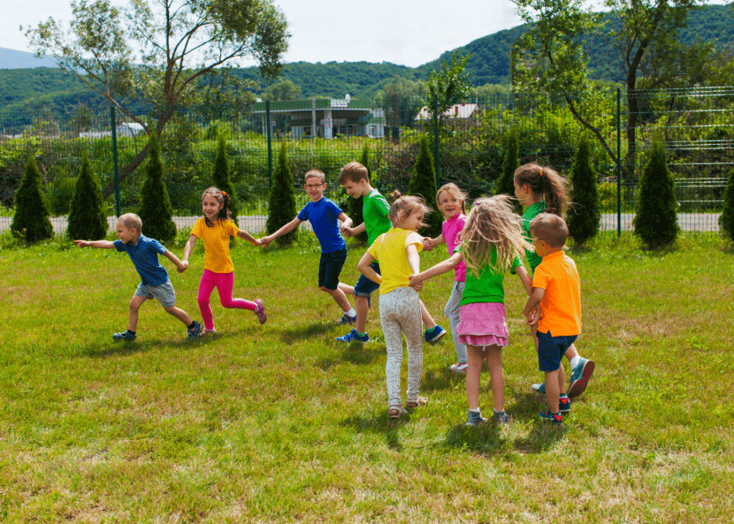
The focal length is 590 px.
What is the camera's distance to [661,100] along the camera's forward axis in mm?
16391

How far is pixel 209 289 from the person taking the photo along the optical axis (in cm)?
680

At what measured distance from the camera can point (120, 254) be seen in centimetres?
1242

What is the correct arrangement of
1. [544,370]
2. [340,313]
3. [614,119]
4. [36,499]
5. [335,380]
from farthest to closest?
[614,119] → [340,313] → [335,380] → [544,370] → [36,499]

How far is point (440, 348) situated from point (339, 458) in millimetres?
2542

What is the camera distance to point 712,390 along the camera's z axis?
4723 mm

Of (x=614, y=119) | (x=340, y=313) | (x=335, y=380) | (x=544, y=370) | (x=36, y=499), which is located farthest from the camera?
(x=614, y=119)

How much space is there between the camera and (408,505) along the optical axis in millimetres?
3250

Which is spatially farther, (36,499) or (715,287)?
(715,287)

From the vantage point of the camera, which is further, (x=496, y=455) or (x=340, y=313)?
(x=340, y=313)

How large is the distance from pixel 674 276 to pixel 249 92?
28.2m

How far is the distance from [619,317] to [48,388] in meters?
6.05

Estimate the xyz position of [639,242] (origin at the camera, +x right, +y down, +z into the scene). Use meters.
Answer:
(5.73, -0.41, 12.52)

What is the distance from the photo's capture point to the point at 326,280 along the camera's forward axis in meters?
7.01

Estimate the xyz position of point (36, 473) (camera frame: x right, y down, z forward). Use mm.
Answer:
(-1972, 1263, 3551)

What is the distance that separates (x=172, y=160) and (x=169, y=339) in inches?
416

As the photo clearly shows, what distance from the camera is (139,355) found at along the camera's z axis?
5.91 m

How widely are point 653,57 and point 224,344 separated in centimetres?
2763

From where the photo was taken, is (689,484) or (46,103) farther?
(46,103)

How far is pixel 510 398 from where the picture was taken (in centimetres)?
479

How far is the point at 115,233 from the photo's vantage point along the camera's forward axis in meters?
14.8

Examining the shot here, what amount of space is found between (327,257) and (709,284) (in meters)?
5.67

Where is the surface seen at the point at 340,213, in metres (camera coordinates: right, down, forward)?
(-0.31, -0.55, 6.85)
